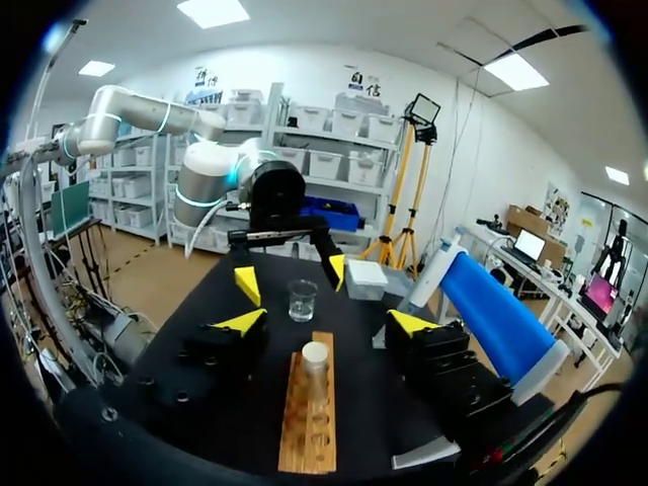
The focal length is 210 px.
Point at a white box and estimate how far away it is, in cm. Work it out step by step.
Pixel: (325, 162)
Endpoints: (310, 163), (338, 167)
Span in pixels = sqrt((338 - 310)**2 + (167 - 163)**2) = 28 px
Actual span ~ 24.6 cm
Depth = focal length * actual span / span in pixels = 210 * 24.6 / 28 = 184.5 cm
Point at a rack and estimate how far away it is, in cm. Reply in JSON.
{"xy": [145, 232], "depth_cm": 200.7}
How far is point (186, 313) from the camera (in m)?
0.404
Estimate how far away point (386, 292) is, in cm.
64.6
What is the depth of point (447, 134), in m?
2.087
